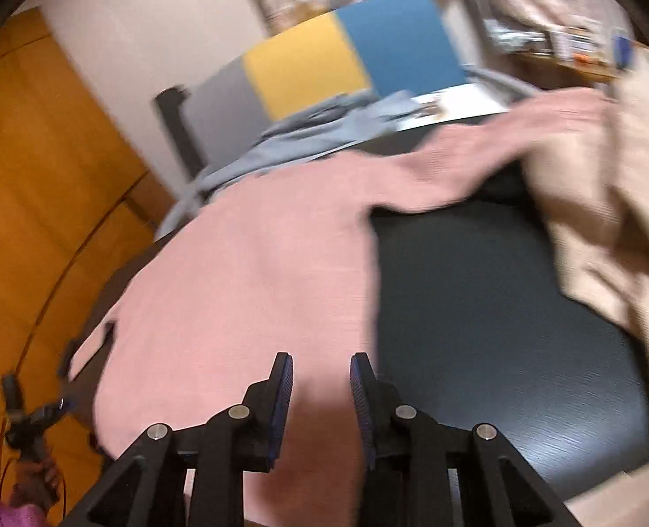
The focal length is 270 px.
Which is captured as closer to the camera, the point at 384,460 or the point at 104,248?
the point at 384,460

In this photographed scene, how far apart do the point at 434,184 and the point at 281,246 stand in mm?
198

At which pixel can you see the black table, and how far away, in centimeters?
[480, 314], 19.0 centimeters

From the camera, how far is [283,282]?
0.288 m

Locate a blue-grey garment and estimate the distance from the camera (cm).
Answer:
[299, 141], 80.8 cm

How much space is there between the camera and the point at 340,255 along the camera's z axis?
0.286 m

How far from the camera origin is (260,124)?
3.156ft

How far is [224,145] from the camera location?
1.041 meters

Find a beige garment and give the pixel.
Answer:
(613, 207)

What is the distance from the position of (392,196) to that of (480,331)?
186 millimetres

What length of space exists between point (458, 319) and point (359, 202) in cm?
18.6

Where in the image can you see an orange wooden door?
[37, 198]

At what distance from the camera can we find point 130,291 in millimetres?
509

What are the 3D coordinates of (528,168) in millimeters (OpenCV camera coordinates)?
(202, -99, 205)

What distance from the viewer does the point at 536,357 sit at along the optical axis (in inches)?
5.65

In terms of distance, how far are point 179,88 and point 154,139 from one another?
1.320ft

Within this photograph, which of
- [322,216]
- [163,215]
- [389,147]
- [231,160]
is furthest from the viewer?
[163,215]

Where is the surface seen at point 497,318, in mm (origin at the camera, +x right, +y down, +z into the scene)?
(136, 40, 180)

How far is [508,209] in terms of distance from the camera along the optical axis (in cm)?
24.0

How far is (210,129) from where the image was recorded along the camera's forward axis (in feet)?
3.308

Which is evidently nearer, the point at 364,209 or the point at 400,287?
the point at 400,287
